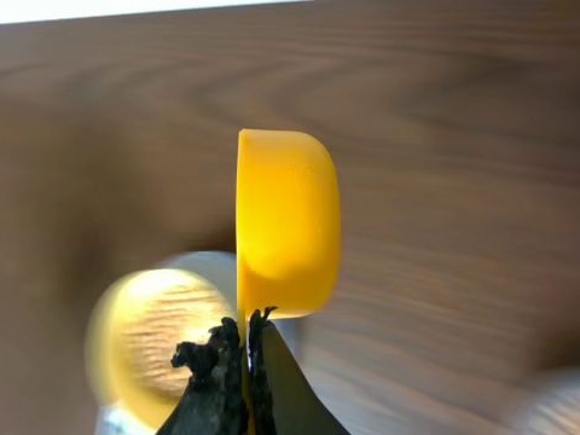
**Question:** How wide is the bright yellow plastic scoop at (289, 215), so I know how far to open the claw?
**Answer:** Around 3.2 cm, I'd say.

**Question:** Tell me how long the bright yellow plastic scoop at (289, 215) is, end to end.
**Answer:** About 5.8 cm, I think.

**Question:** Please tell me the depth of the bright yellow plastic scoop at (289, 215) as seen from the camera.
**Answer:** Depth: 11.4 cm.

